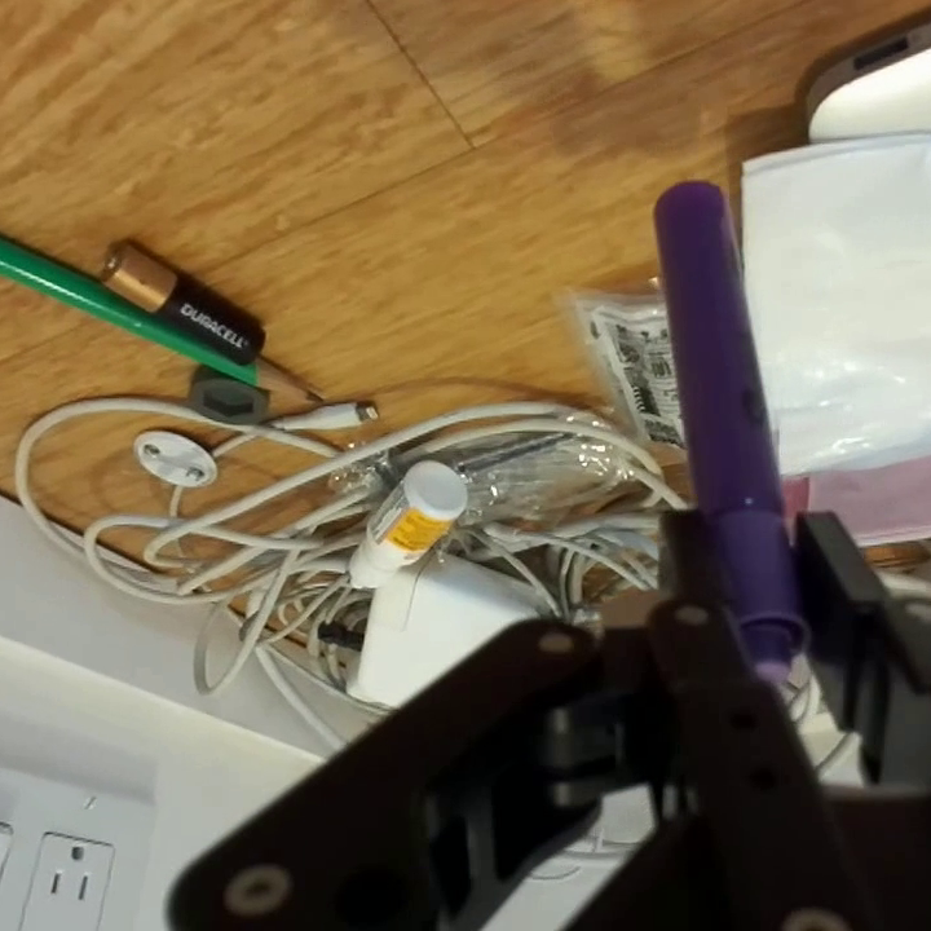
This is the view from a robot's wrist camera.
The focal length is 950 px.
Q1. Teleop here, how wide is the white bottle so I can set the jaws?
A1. 2.4 cm

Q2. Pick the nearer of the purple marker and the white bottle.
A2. the purple marker

